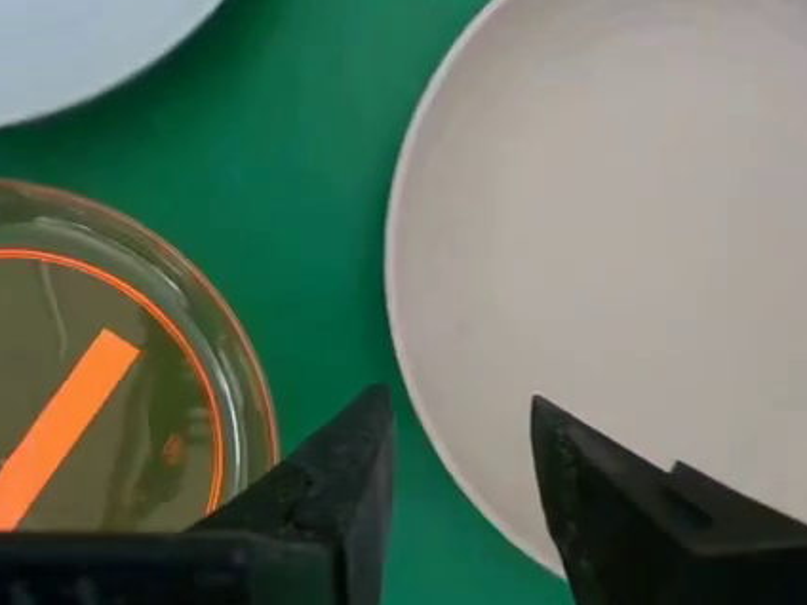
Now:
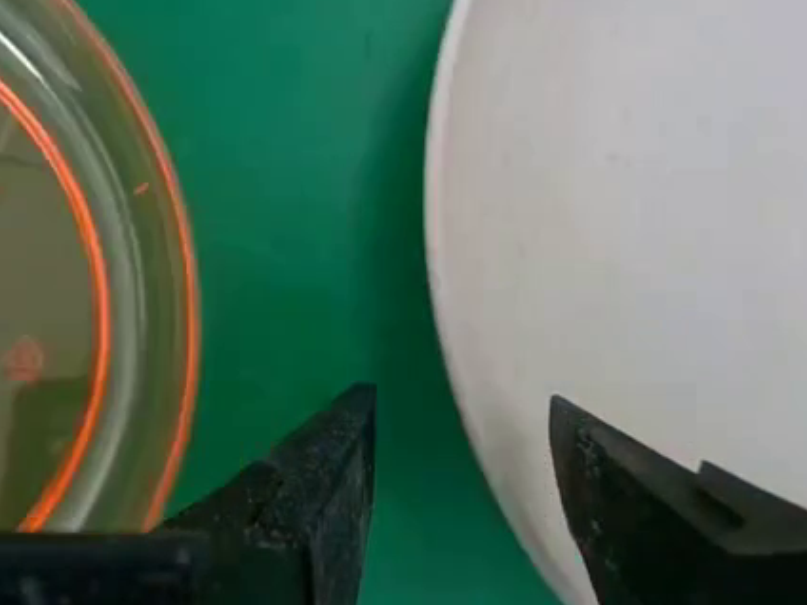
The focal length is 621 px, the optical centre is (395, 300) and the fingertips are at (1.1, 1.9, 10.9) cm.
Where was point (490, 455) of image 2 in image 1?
[459, 473]
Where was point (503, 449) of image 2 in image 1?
[469, 468]
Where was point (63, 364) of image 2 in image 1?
[198, 447]
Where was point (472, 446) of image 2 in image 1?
[445, 466]
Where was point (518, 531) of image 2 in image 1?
[505, 533]
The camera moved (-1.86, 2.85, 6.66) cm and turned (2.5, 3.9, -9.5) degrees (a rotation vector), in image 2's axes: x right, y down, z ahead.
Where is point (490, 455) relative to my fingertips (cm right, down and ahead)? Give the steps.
In image 1: (459, 473)
Lens distortion: small
Corrected for the turn = (459, 473) rotated by (-2.5, -3.9, 9.5) degrees = (385, 507)
Disparity in x = 385 - 490 = -105 px
Pixels from centre = 385 - 395 = -10 px
Depth = (focal length * move right - pixels from centre * move ahead) / disparity = (621 * (-1.86) - (-10) * 6.66) / (-105) = (-1155.06 - (-66.6)) / (-105) = -1088.46 / (-105) = 10.4 cm
Right of the camera = (x - centre x) * depth / focal length = (490 - 395) * 10.4 / 621 = 1.6 cm
Down from the camera = (y - centre y) * depth / focal length = (455 - 300) * 10.4 / 621 = 2.6 cm
Offset = (right, down, depth) - fingertips = (1.6, 2.6, 10.4) - (1.1, 1.9, 10.9) = (0.5, 0.7, -0.5) cm
Would the fingertips close on that exact spot? yes
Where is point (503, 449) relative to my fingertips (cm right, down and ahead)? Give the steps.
In image 1: (469, 468)
Lens distortion: small
Corrected for the turn = (469, 468) rotated by (-2.5, -3.9, 9.5) degrees = (396, 503)
Disparity in x = 396 - 503 = -107 px
Pixels from centre = 396 - 395 = 1 px
Depth = (focal length * move right - pixels from centre * move ahead) / disparity = (621 * (-1.86) - 1 * 6.66) / (-107) = (-1155.06 - 6.66) / (-107) = -1161.72 / (-107) = 10.9 cm
Right of the camera = (x - centre x) * depth / focal length = (503 - 395) * 10.9 / 621 = 1.9 cm
Down from the camera = (y - centre y) * depth / focal length = (449 - 300) * 10.9 / 621 = 2.6 cm
Offset = (right, down, depth) - fingertips = (1.9, 2.6, 10.9) - (1.1, 1.9, 10.9) = (0.8, 0.7, 0.0) cm
Would the fingertips close on that exact spot? yes
